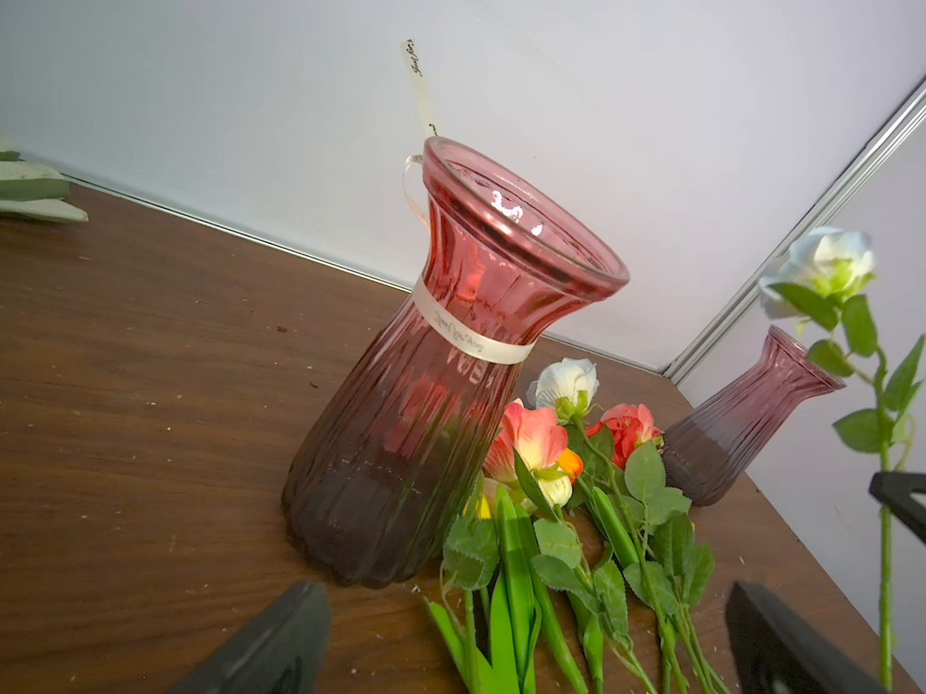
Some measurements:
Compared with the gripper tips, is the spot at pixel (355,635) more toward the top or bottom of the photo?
bottom
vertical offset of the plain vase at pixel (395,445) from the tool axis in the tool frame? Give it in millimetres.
down: 37 mm
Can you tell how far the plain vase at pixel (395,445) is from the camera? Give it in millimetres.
196 mm
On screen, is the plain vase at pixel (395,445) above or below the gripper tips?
above
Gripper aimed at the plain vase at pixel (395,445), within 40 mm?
no
